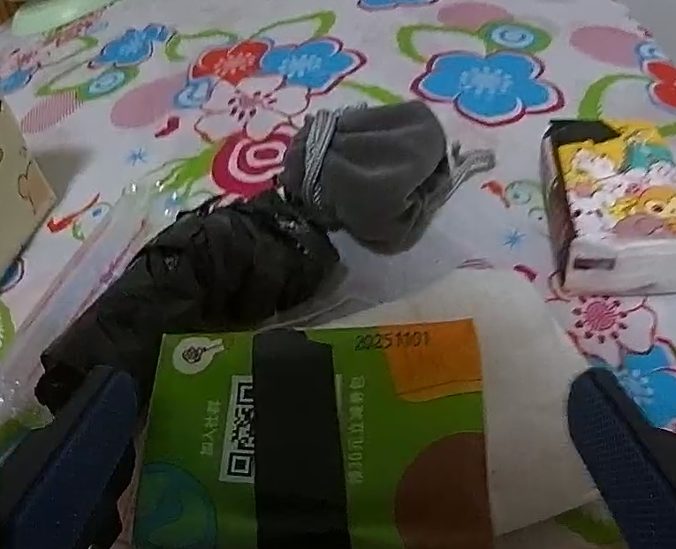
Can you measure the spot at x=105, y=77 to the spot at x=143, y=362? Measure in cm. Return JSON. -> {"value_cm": 30.5}
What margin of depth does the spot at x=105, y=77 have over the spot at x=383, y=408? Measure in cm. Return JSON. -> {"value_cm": 25.4}
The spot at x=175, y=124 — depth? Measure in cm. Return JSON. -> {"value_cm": 28.5}
